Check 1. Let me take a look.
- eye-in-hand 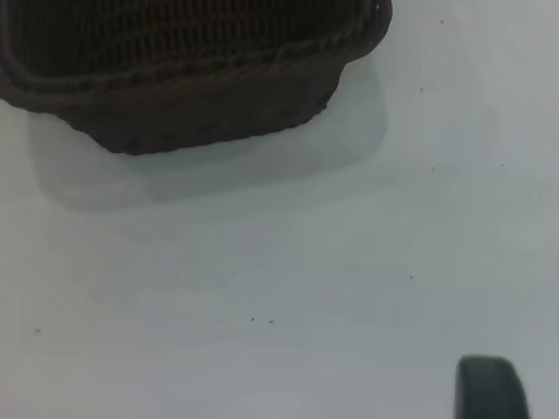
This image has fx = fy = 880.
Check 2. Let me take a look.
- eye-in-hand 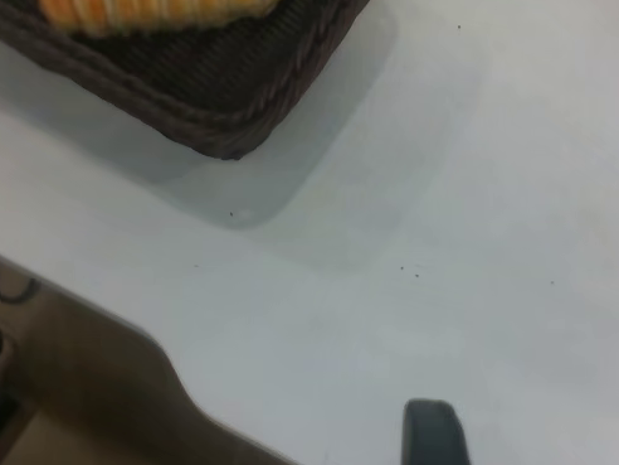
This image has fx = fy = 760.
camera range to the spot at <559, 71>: 51.1 centimeters
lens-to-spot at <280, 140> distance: 48.3 centimeters
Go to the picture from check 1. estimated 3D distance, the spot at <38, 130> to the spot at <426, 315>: 24.6 centimeters
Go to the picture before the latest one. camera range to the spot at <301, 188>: 50.0 centimeters
